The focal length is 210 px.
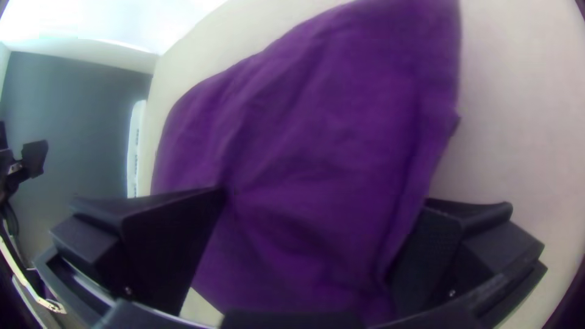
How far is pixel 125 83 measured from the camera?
3.620 ft

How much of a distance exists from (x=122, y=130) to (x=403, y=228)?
1.311 m

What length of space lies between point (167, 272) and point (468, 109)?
149 millimetres

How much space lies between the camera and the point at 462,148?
78mm

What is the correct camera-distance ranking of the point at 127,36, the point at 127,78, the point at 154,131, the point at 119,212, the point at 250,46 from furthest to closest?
the point at 127,78, the point at 127,36, the point at 154,131, the point at 250,46, the point at 119,212

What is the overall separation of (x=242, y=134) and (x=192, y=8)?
1.800 feet

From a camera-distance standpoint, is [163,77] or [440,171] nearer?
[440,171]

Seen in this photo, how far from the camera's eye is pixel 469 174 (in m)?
0.075

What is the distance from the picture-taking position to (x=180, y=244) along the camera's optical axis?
0.065m

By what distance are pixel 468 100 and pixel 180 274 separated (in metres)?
0.152

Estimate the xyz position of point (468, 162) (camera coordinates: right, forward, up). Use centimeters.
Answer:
(8.6, 7.5, -1.1)

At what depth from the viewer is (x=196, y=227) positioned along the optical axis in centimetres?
7.8

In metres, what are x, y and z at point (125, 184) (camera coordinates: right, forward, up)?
(-0.873, 0.811, -0.232)

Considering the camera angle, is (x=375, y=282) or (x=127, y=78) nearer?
(x=375, y=282)

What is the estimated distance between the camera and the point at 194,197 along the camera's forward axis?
0.075 meters

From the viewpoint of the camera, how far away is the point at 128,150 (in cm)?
77.5

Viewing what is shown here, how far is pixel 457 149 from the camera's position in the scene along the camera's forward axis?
8.0 cm

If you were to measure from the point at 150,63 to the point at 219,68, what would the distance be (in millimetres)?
1117

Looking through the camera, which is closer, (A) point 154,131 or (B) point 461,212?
(B) point 461,212

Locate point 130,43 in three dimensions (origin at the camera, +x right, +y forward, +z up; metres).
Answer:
(-0.732, 0.650, 0.433)

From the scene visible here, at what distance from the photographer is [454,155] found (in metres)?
0.081

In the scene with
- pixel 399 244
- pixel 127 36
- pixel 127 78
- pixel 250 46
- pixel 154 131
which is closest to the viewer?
pixel 399 244

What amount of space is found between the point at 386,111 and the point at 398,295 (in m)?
0.080
